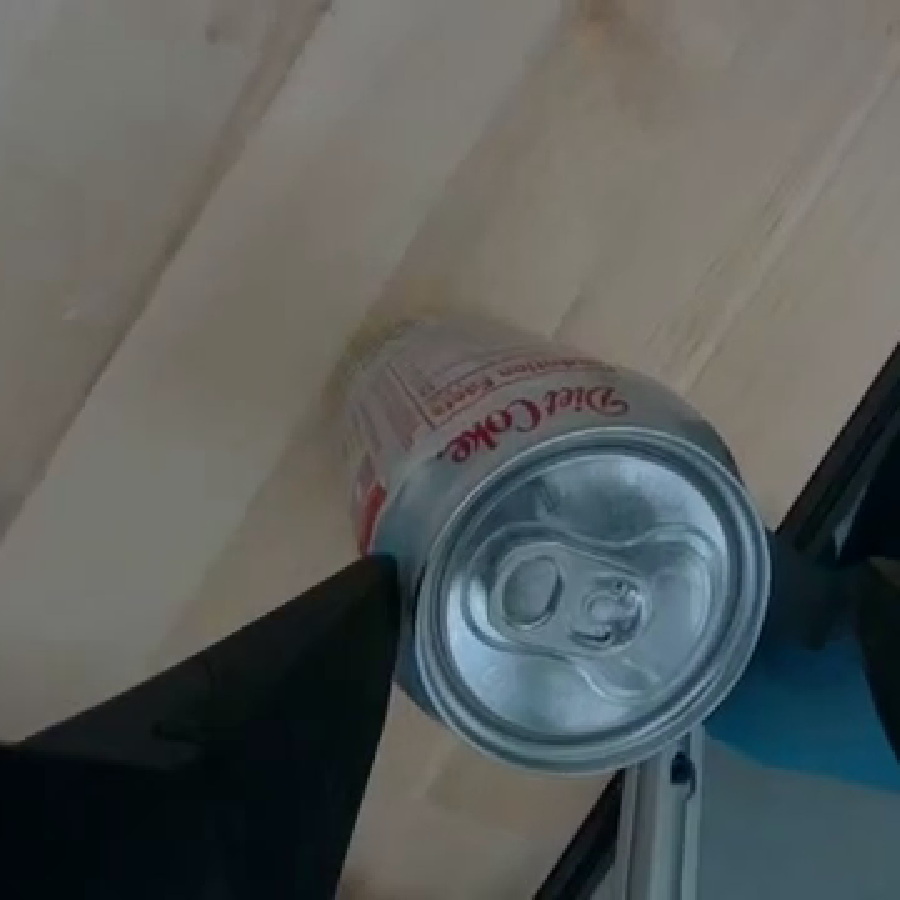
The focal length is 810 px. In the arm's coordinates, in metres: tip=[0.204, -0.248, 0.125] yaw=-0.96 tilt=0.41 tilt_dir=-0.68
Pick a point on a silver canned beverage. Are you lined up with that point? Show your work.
Silver canned beverage: pixel (551, 498)
Where the gripper would land: (617, 577)
Error right in the image ≈ -0.009 m
Error up in the image ≈ 0.012 m
Image right, in the arm's axes = (cos(yaw), sin(yaw)) = (cos(-0.96), sin(-0.96)) = (0.574, -0.819)
Image up, in the arm's axes = (-sin(yaw), cos(yaw)) = (0.819, 0.574)
Move = error right × image right + error up × image up = -0.009 × (0.574, -0.819) + 0.012 × (0.819, 0.574) = (0.005, 0.014) m
Goal = tip + move = (0.204, -0.248) + (0.005, 0.014) = (0.209, -0.234) m
Length of the move = √(0.005² + 0.014²) = 0.015 m
Lined up (within 0.02 m)? 0.015 < 0.02, so yes
